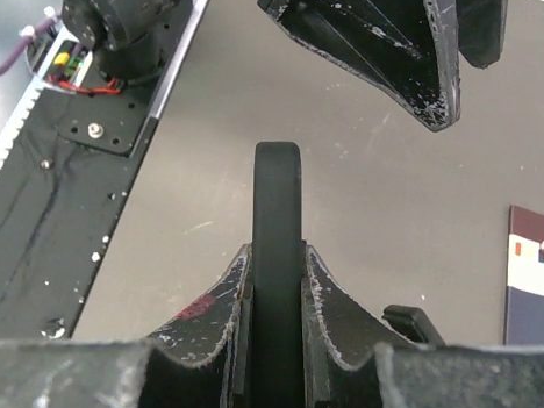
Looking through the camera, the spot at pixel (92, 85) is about 45 centimeters away.
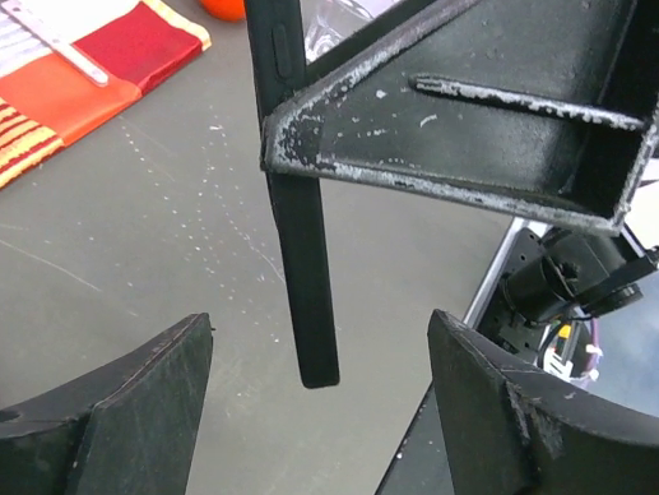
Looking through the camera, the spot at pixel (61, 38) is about 45 centimeters away.
